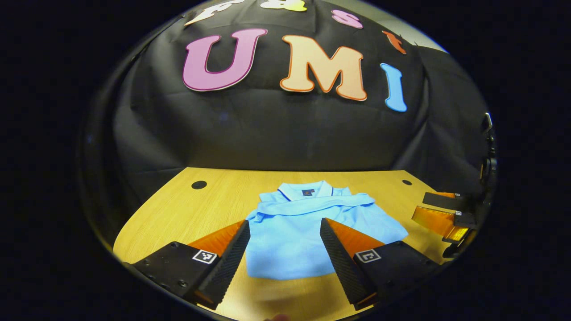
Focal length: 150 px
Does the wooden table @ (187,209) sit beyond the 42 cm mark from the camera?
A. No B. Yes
A. No
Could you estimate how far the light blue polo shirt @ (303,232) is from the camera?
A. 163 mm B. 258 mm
B. 258 mm
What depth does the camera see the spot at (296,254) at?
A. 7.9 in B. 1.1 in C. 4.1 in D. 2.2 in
A. 7.9 in
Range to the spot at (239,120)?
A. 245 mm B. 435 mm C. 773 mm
B. 435 mm
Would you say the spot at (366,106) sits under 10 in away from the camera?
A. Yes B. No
B. No
